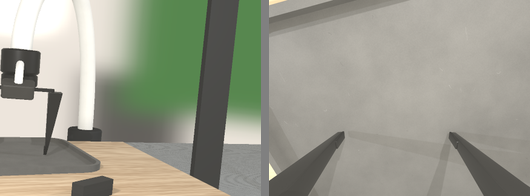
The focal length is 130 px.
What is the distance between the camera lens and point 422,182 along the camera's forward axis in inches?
5.97

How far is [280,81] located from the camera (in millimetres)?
117

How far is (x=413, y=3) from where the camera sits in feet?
0.328

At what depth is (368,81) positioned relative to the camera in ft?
0.384

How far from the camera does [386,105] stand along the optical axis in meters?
0.124

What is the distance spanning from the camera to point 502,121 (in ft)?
0.423

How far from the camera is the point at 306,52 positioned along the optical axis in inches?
4.34

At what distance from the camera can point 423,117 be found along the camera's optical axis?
0.419 ft

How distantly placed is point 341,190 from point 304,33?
17.1 cm

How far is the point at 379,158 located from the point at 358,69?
0.319 ft

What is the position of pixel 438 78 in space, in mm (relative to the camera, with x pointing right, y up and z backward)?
(36, 18, -117)

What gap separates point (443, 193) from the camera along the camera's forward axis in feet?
0.514

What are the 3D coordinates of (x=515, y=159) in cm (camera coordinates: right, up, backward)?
(12.8, -6.7, -14.2)

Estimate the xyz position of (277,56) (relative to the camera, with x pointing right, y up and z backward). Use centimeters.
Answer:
(-10.5, 3.6, -11.1)
